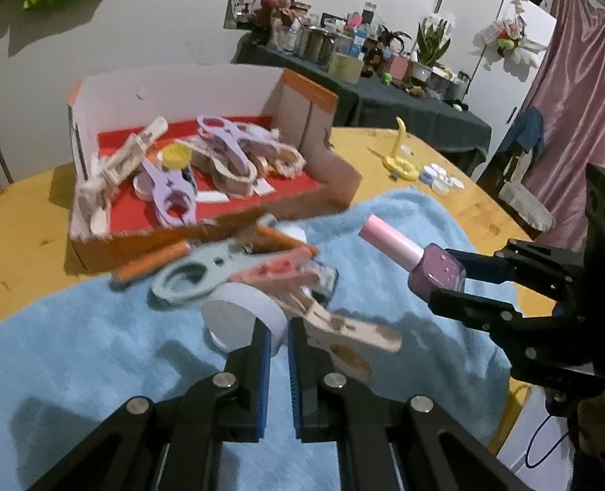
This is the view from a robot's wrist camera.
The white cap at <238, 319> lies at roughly 4.3 inches from the camera.
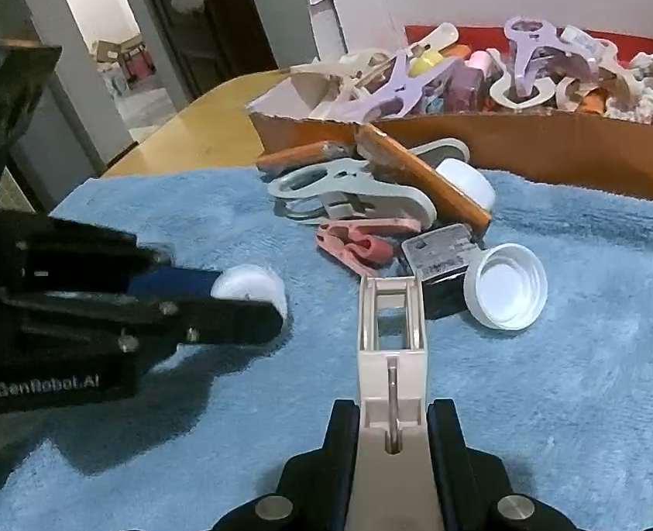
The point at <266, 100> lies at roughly 12.9 inches from the camera.
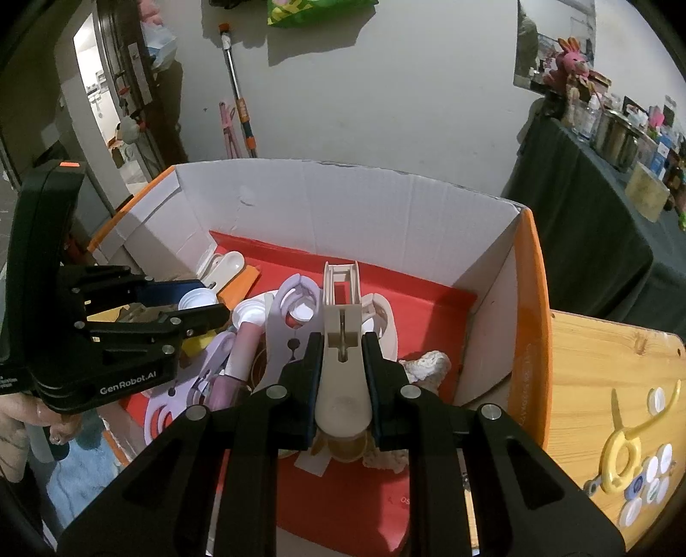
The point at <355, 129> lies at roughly 34.2 inches from the camera.
